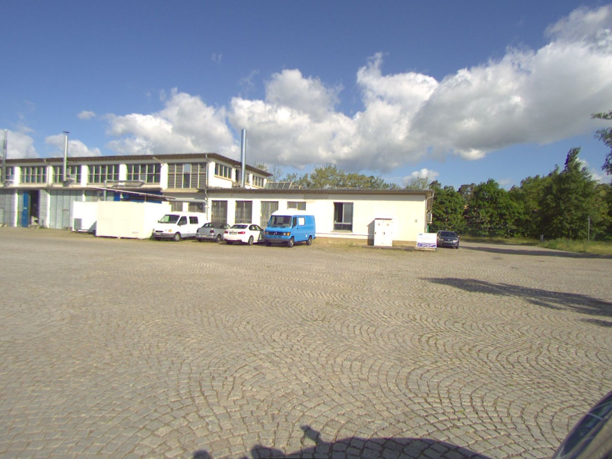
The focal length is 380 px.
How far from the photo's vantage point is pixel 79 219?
107 feet

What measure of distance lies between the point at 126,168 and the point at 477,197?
207 feet

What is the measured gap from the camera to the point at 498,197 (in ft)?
239

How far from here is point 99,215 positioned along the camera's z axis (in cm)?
2832

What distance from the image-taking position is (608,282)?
43.6ft

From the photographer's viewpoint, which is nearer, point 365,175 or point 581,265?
point 581,265

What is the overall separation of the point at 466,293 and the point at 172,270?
8.11 m

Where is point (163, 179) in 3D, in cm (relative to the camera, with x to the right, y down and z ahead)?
(-1345, -456, 3542)

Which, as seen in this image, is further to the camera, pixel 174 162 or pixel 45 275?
pixel 174 162

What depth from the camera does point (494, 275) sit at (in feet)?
48.0

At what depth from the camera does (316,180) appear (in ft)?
254

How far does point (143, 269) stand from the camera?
1084 centimetres

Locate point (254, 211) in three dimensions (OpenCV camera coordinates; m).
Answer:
(-4.38, -1.48, 32.15)

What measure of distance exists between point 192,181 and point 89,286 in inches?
1105

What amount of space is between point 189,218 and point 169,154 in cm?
960

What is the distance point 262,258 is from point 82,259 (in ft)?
21.1

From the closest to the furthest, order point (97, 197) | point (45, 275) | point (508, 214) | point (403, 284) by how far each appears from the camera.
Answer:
point (45, 275)
point (403, 284)
point (97, 197)
point (508, 214)

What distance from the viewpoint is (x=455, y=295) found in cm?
963

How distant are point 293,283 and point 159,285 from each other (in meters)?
3.15

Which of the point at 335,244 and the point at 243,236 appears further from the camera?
the point at 335,244

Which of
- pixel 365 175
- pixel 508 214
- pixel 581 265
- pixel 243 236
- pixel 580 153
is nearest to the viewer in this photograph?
pixel 581 265

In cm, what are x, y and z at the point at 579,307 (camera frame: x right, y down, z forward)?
(628, 173, 898)

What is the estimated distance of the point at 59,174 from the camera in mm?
39600
